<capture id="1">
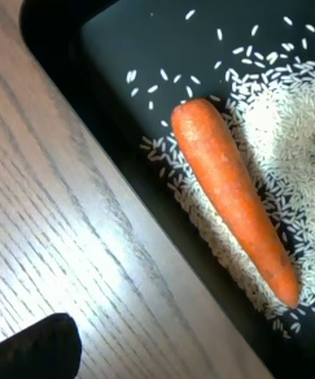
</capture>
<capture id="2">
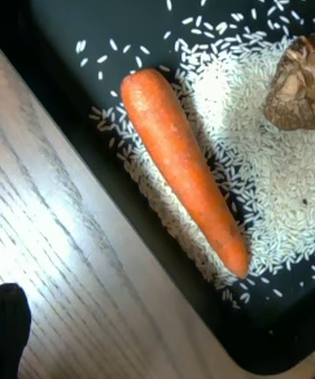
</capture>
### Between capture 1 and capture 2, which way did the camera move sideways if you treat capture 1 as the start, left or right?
right

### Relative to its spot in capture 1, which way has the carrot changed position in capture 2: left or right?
left

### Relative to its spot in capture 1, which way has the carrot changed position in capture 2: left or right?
left

